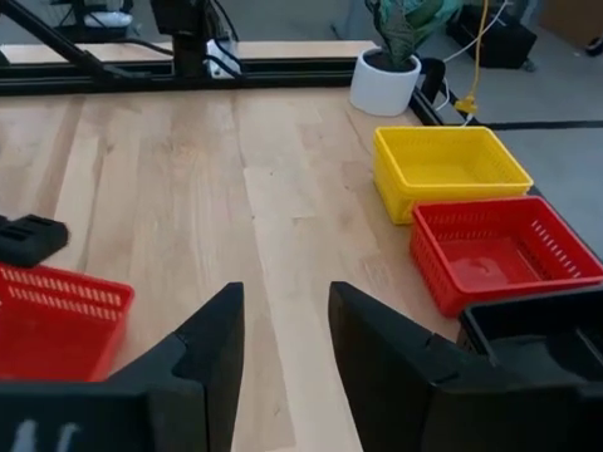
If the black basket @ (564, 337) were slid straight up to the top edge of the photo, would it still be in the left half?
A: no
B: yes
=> A
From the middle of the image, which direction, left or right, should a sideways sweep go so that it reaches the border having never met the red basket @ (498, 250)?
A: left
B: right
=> A
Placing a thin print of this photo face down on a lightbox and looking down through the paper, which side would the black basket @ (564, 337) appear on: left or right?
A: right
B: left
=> B
